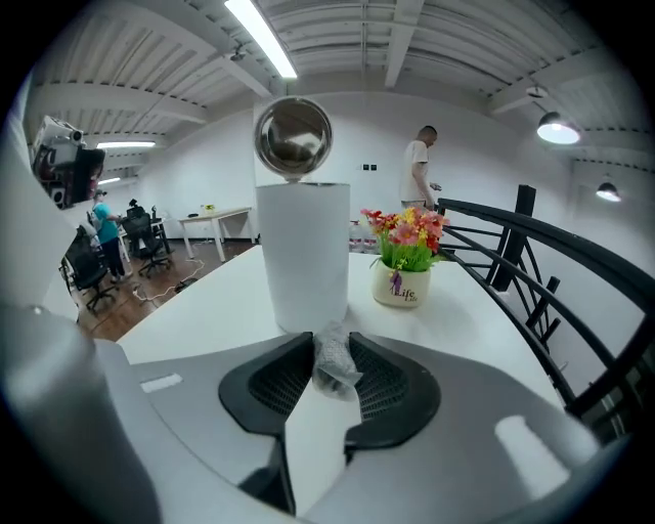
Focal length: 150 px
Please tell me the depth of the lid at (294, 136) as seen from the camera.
Estimated at 0.203 m.
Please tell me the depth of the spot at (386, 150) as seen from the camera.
Estimated at 1.977 m.
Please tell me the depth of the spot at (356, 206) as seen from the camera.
Estimated at 2.418 m.
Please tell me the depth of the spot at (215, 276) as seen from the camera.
Estimated at 0.387 m.
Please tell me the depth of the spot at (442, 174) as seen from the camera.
Estimated at 1.909 m.
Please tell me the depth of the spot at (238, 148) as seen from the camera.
Estimated at 2.246 m.
